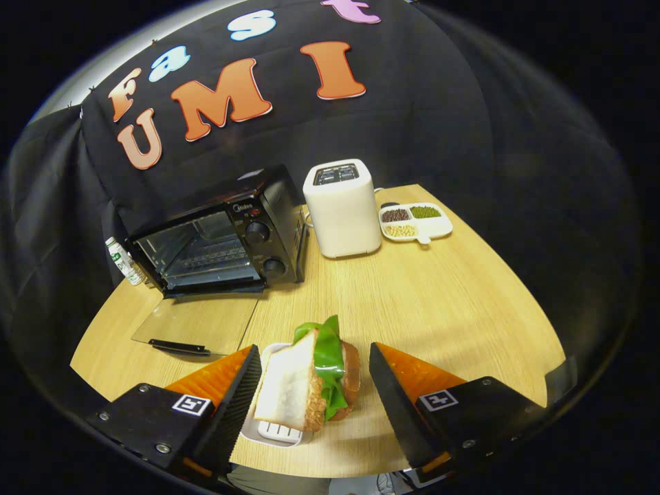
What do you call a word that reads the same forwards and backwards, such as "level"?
A palindrome
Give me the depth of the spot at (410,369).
As far as I can tell, the spot at (410,369) is 97 millimeters from the camera.
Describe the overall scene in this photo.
A light wooden table stands in front of a dark cloth backdrop decorated with colourful letters. On it are a black toaster oven with its glass door open, a white toaster and a white divided dish. In the foreground, a sandwich-like stack of bread and green leaf sits between the two jaws of a gripper.
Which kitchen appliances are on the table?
A black toaster oven and a white toaster
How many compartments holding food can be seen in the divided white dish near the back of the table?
Three
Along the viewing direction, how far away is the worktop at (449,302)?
As far as I can tell, the worktop at (449,302) is 263 millimeters from the camera.
